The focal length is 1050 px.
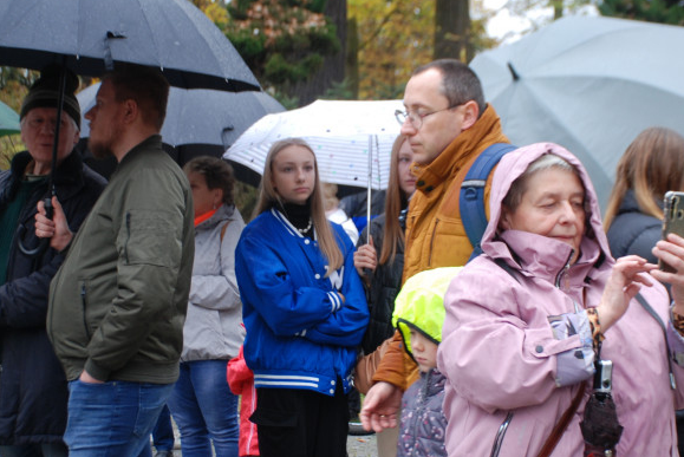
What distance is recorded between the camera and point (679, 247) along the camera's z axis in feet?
7.72

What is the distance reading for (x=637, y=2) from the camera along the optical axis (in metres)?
12.7

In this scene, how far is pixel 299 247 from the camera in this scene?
14.3 feet

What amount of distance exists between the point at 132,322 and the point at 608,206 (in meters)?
1.72

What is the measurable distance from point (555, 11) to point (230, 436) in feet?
74.6

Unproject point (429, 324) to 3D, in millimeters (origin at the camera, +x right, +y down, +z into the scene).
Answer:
(242, 266, 2916)

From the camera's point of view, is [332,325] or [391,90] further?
[391,90]

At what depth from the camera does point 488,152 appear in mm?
3117

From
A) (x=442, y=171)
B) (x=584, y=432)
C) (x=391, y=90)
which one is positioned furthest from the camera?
(x=391, y=90)

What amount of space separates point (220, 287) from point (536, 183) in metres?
3.67

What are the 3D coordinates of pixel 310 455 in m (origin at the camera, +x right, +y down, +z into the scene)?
(-0.13, 0.93, 4.28)

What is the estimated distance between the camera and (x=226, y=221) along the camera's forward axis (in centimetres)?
591

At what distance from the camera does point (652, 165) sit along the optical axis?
145 inches

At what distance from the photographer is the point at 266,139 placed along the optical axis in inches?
213

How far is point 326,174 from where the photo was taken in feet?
16.9

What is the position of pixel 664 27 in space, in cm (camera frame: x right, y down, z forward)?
(195, -121, 647)

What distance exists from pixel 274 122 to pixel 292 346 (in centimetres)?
166

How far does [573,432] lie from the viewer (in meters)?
2.31

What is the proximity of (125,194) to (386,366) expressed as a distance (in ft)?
3.39

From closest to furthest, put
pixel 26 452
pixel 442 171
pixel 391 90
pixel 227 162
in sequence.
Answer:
pixel 442 171 < pixel 26 452 < pixel 227 162 < pixel 391 90

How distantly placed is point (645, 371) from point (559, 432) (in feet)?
0.84

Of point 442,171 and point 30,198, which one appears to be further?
point 30,198
